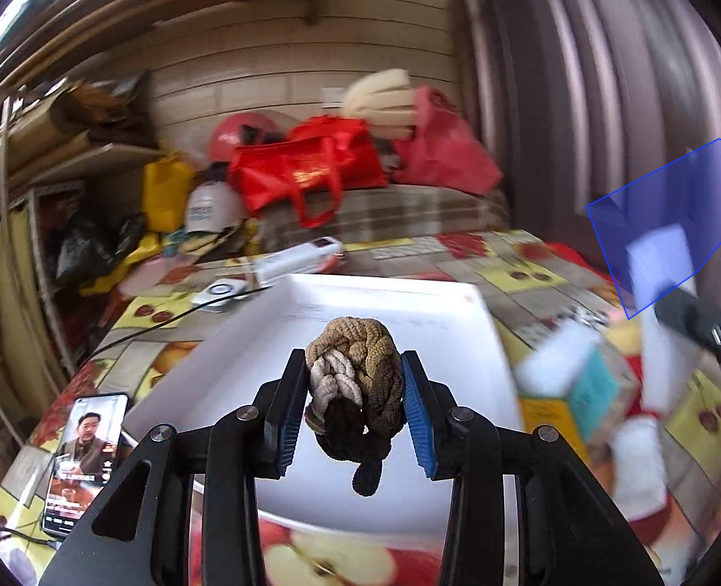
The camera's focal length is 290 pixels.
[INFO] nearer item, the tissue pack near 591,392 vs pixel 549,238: The tissue pack near 591,392
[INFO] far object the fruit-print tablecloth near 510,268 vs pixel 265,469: The fruit-print tablecloth near 510,268
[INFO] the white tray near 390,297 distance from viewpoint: 0.37 metres
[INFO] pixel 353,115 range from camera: 0.75 metres
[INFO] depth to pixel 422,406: 0.08 metres
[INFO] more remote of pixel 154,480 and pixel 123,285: Pixel 123,285
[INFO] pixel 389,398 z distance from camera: 0.10 metres
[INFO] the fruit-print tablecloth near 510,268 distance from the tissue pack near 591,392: 0.39 metres
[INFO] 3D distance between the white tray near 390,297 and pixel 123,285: 0.85 metres
